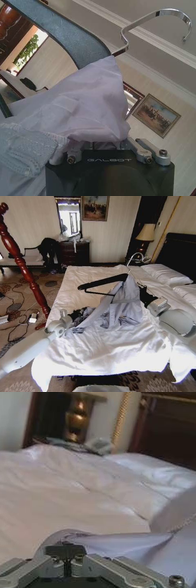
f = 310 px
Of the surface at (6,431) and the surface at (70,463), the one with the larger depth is the surface at (6,431).
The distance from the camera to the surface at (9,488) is 3.4 feet.
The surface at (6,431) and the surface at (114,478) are 9.0 feet apart.
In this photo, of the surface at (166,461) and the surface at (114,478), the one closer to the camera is the surface at (114,478).
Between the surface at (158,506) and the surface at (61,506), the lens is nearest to the surface at (61,506).
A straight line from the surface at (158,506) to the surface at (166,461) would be 3.7 feet long.
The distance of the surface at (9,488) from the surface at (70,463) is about 1.8 feet.
